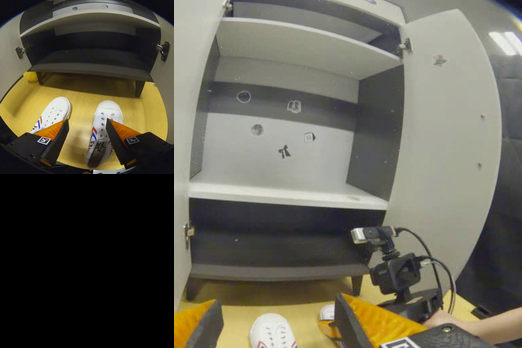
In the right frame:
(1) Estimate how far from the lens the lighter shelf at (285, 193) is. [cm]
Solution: About 42.7 cm.
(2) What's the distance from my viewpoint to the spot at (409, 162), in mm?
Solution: I'd estimate 493 mm.
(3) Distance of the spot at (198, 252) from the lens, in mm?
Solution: Depth: 397 mm.
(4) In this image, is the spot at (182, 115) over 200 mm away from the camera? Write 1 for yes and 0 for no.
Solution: 1
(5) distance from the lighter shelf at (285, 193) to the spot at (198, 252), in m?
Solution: 0.282 m
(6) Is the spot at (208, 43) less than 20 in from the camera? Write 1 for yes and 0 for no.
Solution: 1
